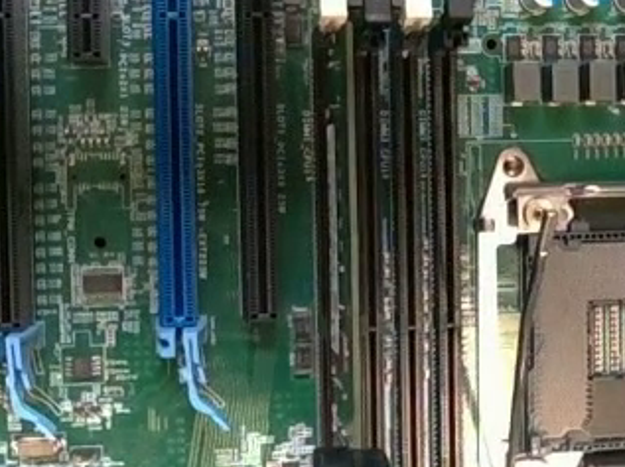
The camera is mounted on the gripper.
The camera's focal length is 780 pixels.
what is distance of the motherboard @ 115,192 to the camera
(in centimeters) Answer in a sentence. Its depth is about 19.5 cm.
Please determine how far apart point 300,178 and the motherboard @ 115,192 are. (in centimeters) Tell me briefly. Looks like 4.7 cm.
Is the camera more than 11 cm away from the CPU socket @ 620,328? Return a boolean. True
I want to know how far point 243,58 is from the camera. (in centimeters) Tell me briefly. Depth: 18.9 cm.
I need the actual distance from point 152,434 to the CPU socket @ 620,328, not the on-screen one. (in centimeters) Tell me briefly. Estimated: 12.7 cm.
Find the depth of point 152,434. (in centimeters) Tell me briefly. 20.1 cm, roughly.
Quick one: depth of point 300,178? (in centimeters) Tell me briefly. 20.0 cm from the camera.
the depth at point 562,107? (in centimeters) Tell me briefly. Roughly 20.8 cm.
